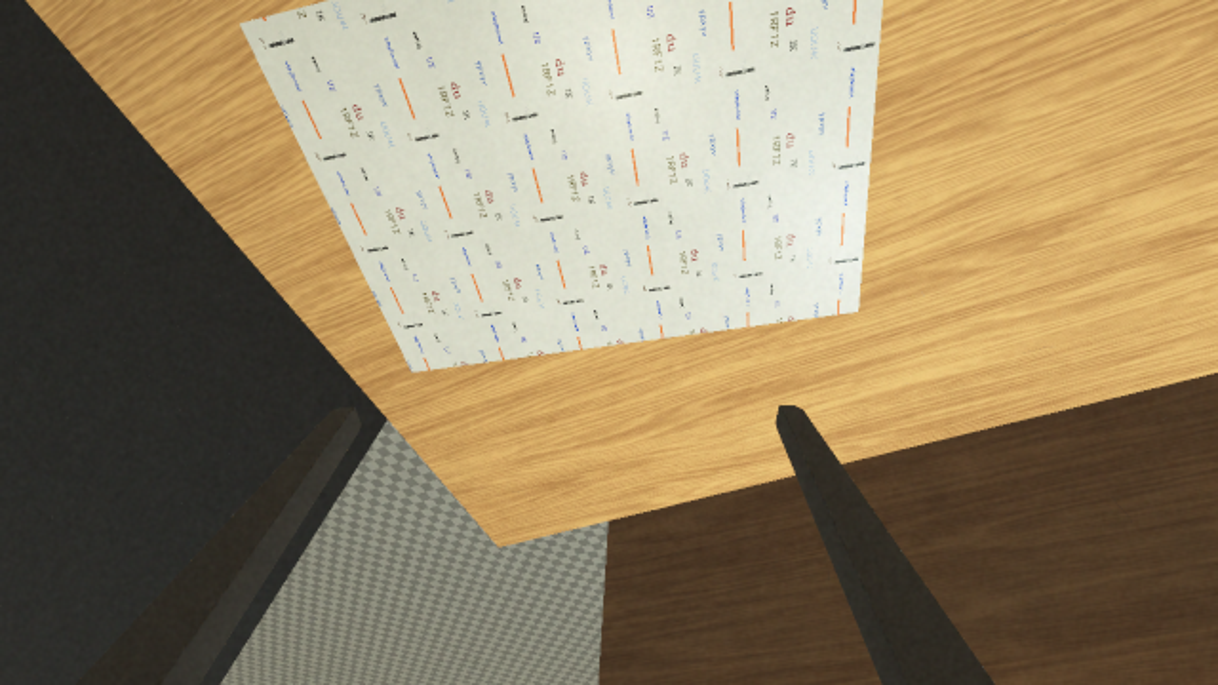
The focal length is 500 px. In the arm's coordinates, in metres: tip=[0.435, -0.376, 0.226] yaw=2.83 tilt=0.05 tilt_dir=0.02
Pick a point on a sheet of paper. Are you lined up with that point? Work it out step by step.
Sheet of paper: pixel (585, 162)
Going straight down, the gripper lands at: (611, 172)
Gap right in the picture ~ -0.014 m
Gap up in the picture ~ 0.005 m
Picture right, in the arm's axes = (cos(yaw), sin(yaw)) = (cos(2.83), sin(2.83)) = (-0.952, 0.307)
Picture up, in the arm's axes = (-sin(yaw), cos(yaw)) = (-0.307, -0.952)
Move = gap right * picture right + gap up * picture up = -0.014 * (-0.952, 0.307) + 0.005 * (-0.307, -0.952) = (0.012, -0.009) m
Target = tip + move = (0.435, -0.376) + (0.012, -0.009) = (0.447, -0.385) m
Distance to move = sqrt(0.012**2 + (-0.009)**2) = 0.015 m
Lined up (within 0.02 m)? 0.015 < 0.02, so yes
